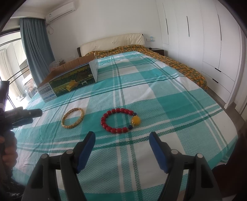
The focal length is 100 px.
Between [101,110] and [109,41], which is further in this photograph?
[109,41]

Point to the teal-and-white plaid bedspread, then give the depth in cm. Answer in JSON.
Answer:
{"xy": [154, 92], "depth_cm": 23.0}

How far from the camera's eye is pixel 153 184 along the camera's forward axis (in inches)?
3.47

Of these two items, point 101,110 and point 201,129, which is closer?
point 201,129

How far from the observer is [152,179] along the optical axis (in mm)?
94

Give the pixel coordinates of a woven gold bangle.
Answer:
(73,118)

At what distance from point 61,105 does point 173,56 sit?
8.616ft

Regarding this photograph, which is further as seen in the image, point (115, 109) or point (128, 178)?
point (115, 109)

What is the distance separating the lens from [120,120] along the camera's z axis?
18.4 centimetres

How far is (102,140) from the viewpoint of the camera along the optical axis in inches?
6.21

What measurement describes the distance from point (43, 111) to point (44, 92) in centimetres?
8.4

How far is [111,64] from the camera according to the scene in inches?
18.96

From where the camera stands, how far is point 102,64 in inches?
20.97

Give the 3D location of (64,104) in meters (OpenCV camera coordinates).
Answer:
(-0.194, -0.009, 0.277)

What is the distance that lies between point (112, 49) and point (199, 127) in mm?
2311

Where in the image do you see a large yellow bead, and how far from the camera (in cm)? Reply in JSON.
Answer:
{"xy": [136, 120], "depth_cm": 16.3}

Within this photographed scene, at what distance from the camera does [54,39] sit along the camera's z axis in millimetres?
1589

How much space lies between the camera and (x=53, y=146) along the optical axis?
15.7 cm

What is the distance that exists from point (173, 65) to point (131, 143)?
4.231 ft

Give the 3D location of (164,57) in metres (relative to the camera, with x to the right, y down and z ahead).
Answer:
(0.721, -0.840, 1.341)
